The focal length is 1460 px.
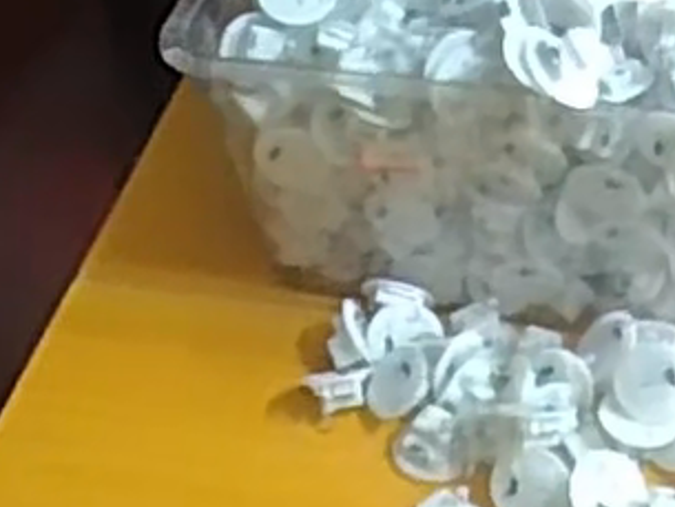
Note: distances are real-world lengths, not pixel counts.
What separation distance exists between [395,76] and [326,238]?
11.1 centimetres

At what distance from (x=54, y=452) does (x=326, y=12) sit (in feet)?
0.72

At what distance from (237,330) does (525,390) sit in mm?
142

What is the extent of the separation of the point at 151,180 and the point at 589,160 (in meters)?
0.26

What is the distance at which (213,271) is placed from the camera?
0.70 meters

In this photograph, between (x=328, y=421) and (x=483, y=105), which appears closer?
(x=483, y=105)

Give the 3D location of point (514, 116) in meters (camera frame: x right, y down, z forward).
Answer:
(0.069, -0.054, 0.566)

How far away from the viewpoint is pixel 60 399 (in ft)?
2.15

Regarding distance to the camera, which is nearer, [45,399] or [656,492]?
[656,492]

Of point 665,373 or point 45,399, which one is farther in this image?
point 45,399

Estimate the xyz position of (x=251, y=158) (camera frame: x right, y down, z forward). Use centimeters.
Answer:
(-3.7, -4.1, 62.9)

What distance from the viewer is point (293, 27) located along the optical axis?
62.0cm

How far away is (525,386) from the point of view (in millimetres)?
606

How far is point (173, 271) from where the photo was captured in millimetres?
700

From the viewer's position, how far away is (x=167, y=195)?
0.73m

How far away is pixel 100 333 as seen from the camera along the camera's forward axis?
2.221ft

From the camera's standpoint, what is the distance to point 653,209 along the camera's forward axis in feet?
1.93

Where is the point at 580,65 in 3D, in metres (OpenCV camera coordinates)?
(0.089, -0.069, 0.527)

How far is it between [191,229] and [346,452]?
0.15 m

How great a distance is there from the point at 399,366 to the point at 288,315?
0.232 feet

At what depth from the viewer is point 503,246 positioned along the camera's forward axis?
621 millimetres
